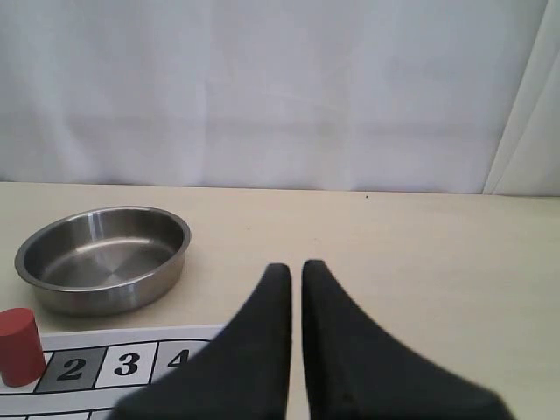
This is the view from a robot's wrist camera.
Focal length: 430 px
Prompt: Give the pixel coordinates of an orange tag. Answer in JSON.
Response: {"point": null}

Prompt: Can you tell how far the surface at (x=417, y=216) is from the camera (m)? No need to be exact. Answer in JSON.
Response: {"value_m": 0.66}

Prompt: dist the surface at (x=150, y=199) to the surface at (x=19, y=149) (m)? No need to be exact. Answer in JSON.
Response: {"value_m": 0.23}

